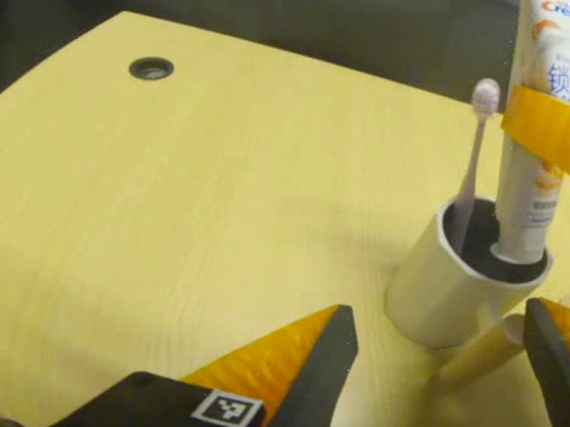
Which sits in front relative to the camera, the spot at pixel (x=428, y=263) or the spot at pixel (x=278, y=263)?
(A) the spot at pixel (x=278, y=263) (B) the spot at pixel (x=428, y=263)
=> (B)
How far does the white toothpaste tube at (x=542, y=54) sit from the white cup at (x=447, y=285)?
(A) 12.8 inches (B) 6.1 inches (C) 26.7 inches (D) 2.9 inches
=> (B)
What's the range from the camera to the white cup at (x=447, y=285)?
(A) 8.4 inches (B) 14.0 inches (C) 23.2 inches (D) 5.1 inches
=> (A)
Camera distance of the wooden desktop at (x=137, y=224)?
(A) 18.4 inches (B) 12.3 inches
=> (B)
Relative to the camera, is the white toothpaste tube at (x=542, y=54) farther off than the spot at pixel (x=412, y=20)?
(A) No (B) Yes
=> (A)
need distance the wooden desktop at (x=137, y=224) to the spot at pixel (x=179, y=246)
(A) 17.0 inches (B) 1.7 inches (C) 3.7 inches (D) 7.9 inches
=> (B)
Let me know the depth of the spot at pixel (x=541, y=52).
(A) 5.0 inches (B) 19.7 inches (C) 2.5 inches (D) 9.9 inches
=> (A)
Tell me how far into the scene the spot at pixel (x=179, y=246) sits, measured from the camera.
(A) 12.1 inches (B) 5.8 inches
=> (A)
